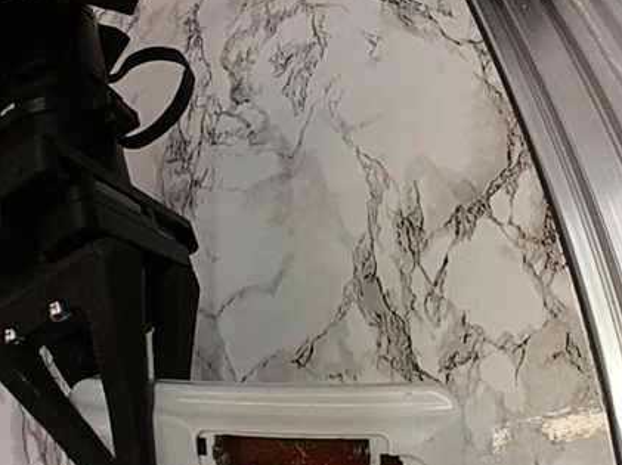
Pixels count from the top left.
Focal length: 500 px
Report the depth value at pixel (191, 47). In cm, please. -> around 38.1 cm
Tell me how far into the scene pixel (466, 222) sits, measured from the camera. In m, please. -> around 0.226 m
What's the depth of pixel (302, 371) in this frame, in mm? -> around 229 mm
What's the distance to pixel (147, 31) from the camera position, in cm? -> around 42.7 cm
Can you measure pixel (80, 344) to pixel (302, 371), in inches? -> around 4.1 in
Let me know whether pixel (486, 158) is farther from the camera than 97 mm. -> yes
